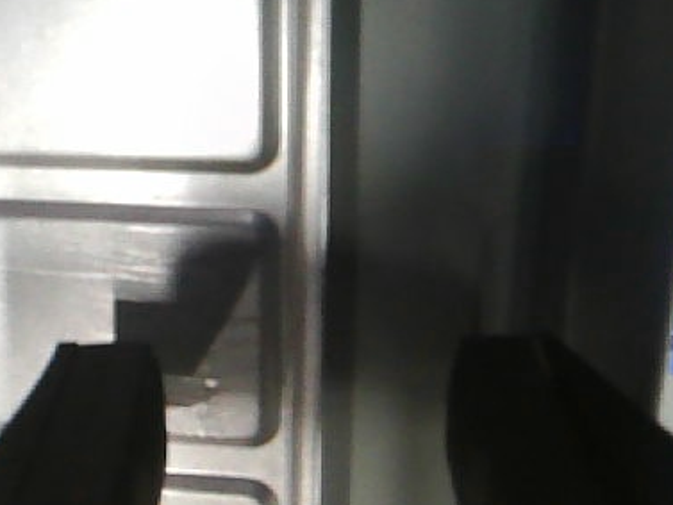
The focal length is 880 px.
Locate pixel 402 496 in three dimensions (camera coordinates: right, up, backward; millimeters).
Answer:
(11, -40, -152)

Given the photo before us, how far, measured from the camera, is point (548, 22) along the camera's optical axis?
0.122 meters

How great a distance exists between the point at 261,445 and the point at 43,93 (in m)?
0.066

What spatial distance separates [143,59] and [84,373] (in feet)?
0.161

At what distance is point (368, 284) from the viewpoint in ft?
0.456

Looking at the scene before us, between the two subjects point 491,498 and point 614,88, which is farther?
point 614,88

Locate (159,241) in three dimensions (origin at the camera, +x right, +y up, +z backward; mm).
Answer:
(-27, 2, -136)

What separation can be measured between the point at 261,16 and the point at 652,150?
0.182 ft

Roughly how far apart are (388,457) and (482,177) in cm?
5.0

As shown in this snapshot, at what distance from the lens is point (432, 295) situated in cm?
13.9

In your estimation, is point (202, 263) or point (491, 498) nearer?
point (491, 498)

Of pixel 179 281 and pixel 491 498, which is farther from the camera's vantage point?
pixel 179 281

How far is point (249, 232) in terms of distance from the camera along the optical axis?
0.135m

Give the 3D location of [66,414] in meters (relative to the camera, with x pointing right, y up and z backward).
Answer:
(-0.027, -0.016, -0.091)

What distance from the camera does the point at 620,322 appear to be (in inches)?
5.04

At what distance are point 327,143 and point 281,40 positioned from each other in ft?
0.054

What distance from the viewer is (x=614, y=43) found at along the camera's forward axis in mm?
120

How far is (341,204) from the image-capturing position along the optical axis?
13.5 centimetres

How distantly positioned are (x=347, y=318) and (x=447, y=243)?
0.066 ft

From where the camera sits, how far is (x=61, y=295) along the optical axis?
14.1cm

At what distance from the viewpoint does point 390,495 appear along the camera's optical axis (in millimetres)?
152
